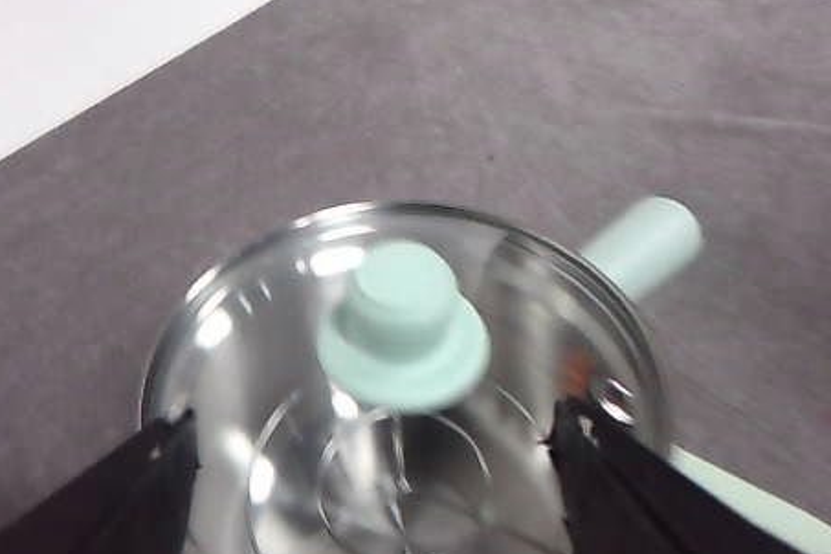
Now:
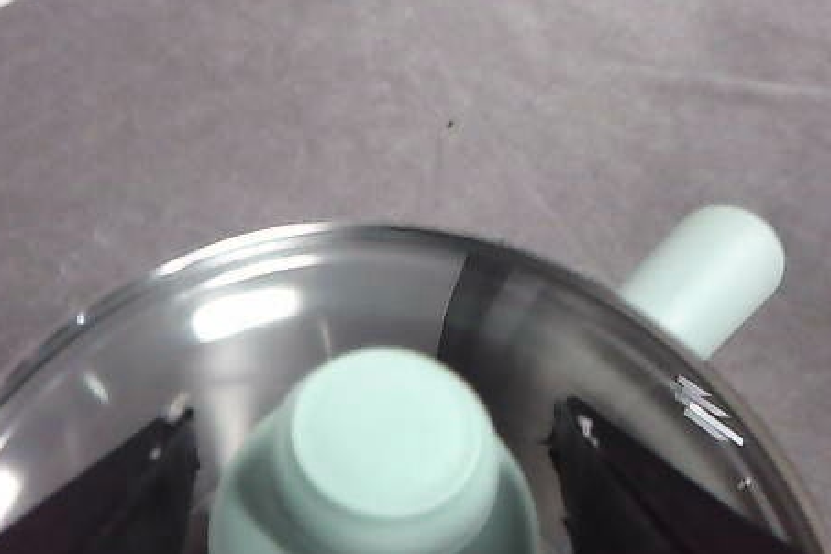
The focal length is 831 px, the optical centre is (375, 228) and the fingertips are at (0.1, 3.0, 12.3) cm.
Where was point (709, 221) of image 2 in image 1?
[646, 206]
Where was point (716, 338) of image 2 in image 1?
[642, 282]
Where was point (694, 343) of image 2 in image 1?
[622, 282]
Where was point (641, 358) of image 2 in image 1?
[576, 282]
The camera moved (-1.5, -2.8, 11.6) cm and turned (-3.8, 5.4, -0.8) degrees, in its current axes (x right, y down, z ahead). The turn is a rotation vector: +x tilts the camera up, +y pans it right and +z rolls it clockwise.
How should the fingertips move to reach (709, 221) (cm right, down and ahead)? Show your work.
Match in image 1: (646, 206)
Lens distortion: small
With the camera's turn undone = (646, 206) rotated by (3.8, -5.4, 0.8) degrees = (563, 155)
Disparity in x = 563 - 709 = -146 px
Pixels from centre = 563 - 375 = 188 px
Depth = (focal length · move right - pixels from centre · move ahead) / disparity = (831 · (-1.5) - 188 · 11.6) / (-146) = (-1246.5 - 2180.8) / (-146) = -3427.3 / (-146) = 23.5 cm
Right of the camera = (x - centre x) · depth / focal length = (709 - 375) · 23.5 / 831 = 9.4 cm
Down from the camera = (y - centre y) · depth / focal length = (221 - 228) · 23.5 / 831 = -0.2 cm
From the fingertips = (right, down, depth) - fingertips = (9.4, -0.2, 23.5) - (0.1, 3.0, 12.3) = (9.3, -3.2, 11.2) cm
Between the fingers? no
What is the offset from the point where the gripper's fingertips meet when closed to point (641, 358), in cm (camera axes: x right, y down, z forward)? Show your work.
Match in image 1: (576, 282)
Lens distortion: small
With the camera's turn undone = (576, 282) rotated by (3.8, -5.4, 0.8) degrees = (494, 229)
Disparity in x = 494 - 641 = -147 px
Pixels from centre = 494 - 375 = 119 px
Depth = (focal length · move right - pixels from centre · move ahead) / disparity = (831 · (-1.5) - 119 · 11.6) / (-147) = (-1246.5 - 1380.4) / (-147) = -2626.9 / (-147) = 17.9 cm
Right of the camera = (x - centre x) · depth / focal length = (641 - 375) · 17.9 / 831 = 5.7 cm
Down from the camera = (y - centre y) · depth / focal length = (358 - 228) · 17.9 / 831 = 2.8 cm
From the fingertips = (right, down, depth) - fingertips = (5.7, 2.8, 17.9) - (0.1, 3.0, 12.3) = (5.6, -0.2, 5.6) cm
Between the fingers? no
